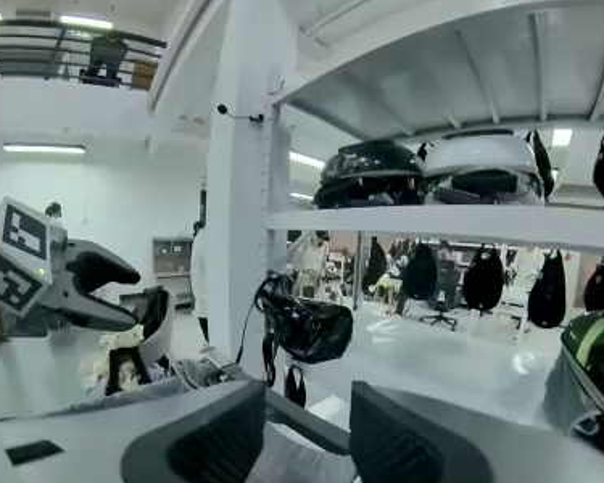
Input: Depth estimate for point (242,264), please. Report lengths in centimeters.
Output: about 83.3 cm
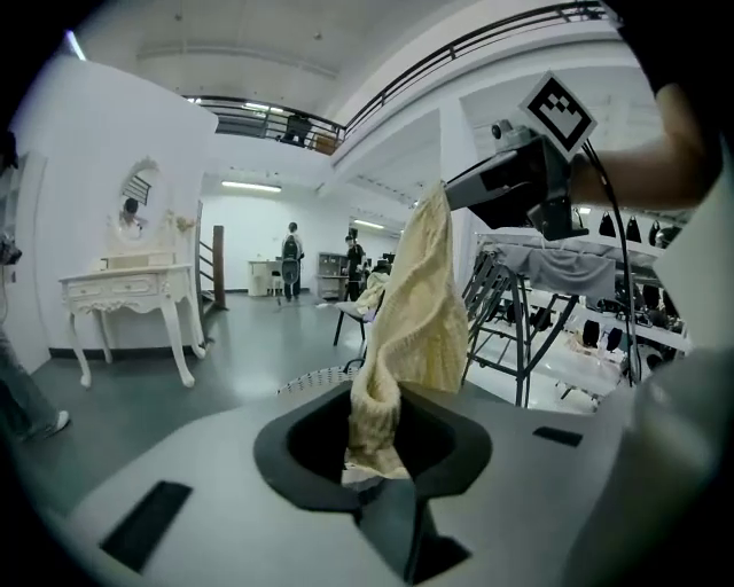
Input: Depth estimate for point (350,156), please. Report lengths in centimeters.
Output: about 231.3 cm
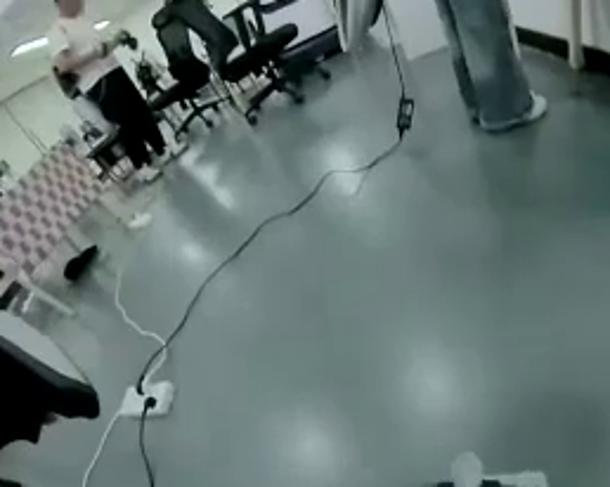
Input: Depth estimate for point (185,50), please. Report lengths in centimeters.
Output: about 325.6 cm
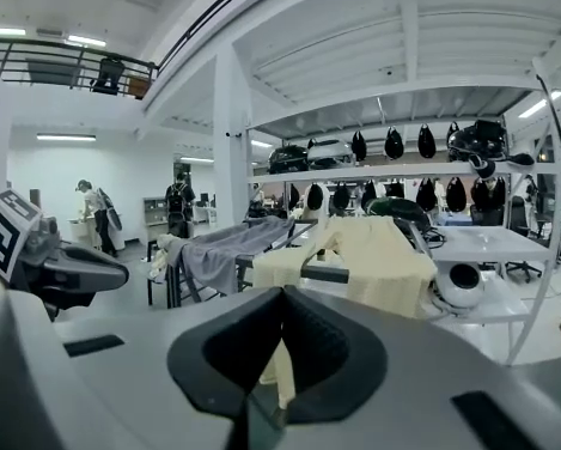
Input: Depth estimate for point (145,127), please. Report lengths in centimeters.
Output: about 266.2 cm
